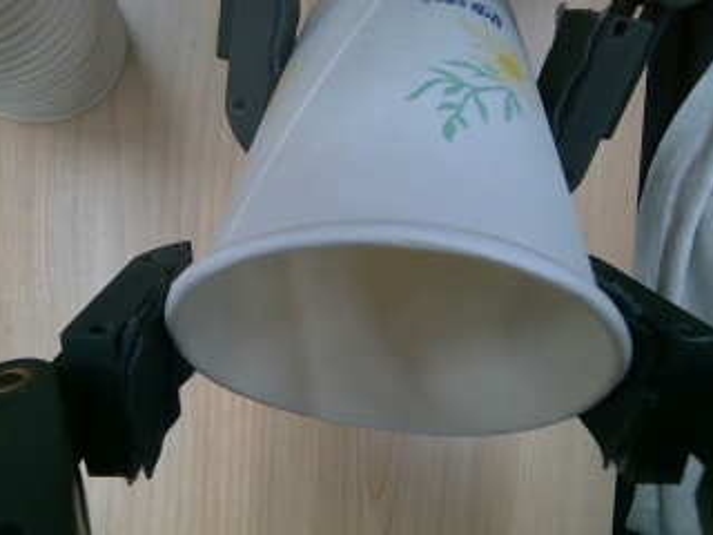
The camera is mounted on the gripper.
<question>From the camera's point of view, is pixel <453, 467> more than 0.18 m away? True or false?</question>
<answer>true</answer>
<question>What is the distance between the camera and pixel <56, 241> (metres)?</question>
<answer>The camera is 0.190 m from pixel <56, 241>.</answer>
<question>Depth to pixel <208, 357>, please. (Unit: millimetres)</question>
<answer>About 82 mm from the camera.</answer>
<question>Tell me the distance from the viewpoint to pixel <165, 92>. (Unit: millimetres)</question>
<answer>It's roughly 199 mm from the lens.</answer>
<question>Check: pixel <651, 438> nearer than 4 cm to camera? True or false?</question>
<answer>false</answer>
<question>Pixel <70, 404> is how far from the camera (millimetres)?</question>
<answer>Pixel <70, 404> sits about 62 mm away.</answer>
